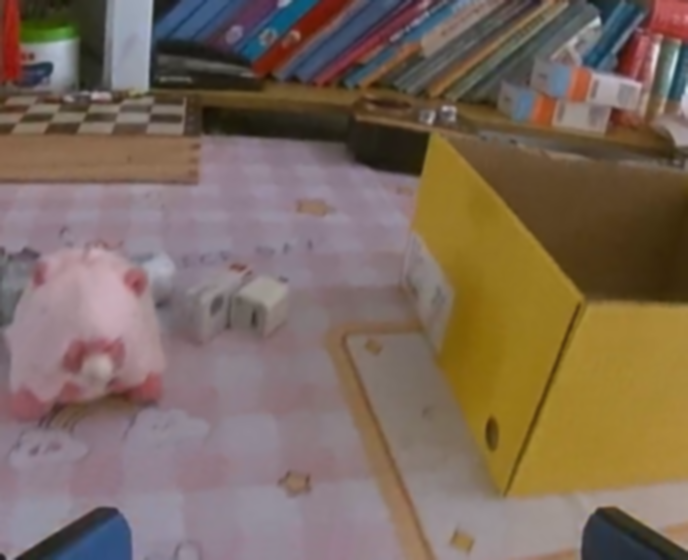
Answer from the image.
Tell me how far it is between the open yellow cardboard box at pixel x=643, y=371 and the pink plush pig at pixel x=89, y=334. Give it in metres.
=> 0.250
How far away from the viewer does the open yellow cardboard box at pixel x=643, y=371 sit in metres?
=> 0.305
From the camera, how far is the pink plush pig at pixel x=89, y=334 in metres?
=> 0.286
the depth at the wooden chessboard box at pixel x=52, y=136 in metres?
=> 0.571
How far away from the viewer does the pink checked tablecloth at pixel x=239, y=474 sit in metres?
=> 0.328
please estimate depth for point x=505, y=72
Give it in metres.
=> 0.870
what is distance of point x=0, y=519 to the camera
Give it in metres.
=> 0.277
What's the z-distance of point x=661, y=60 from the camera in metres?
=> 0.898
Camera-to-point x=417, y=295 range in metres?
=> 0.473
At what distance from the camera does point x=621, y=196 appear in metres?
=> 0.503
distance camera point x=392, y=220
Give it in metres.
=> 0.616
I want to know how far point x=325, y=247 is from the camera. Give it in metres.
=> 0.547
